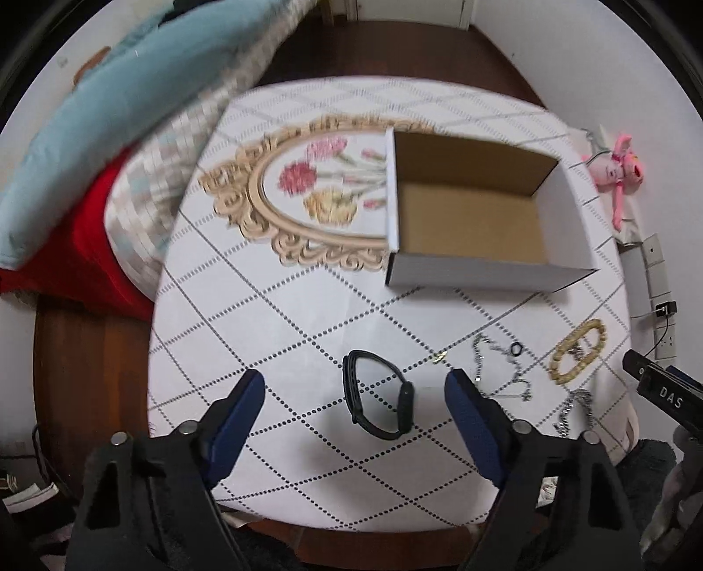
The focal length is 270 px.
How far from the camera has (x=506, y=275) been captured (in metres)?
0.188

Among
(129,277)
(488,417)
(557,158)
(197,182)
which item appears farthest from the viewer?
(129,277)

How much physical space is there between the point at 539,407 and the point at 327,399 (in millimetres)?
203

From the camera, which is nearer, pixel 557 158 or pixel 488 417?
pixel 488 417

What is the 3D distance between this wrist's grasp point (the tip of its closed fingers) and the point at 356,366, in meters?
0.094

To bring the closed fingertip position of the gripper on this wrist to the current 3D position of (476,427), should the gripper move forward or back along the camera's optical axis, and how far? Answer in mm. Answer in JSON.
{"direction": "back", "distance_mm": 54}

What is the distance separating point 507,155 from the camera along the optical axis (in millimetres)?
199

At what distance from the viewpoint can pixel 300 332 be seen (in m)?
0.232

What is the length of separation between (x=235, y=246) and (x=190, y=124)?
276 millimetres

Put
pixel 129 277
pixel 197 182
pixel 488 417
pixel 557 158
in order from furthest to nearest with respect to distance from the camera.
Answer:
1. pixel 129 277
2. pixel 197 182
3. pixel 557 158
4. pixel 488 417

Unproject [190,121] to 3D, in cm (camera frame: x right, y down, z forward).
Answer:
(-26.6, -29.0, 31.0)

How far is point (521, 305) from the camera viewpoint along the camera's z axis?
22.4 cm

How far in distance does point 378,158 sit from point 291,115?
0.150 meters

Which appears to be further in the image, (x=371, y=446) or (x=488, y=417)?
(x=371, y=446)

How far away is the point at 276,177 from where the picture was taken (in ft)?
0.900

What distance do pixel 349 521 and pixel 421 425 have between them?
0.117 m

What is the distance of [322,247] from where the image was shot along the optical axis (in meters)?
0.249

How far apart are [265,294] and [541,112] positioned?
515 millimetres

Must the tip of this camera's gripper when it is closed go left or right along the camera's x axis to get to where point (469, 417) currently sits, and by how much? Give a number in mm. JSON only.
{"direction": "right", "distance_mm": 41}

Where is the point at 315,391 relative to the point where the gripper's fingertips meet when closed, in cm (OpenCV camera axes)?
(-3.2, 4.4, 8.8)

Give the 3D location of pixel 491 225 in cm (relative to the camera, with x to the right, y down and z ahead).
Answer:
(14.1, -7.4, 24.2)

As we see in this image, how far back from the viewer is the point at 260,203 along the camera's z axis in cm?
26.7

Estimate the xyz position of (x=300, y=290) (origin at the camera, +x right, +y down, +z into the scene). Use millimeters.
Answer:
(-47, -7, 241)

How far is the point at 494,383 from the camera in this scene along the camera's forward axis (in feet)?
0.688

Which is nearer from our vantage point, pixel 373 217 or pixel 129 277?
pixel 373 217

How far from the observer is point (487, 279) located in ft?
0.667

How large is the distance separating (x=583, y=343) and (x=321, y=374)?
274 millimetres
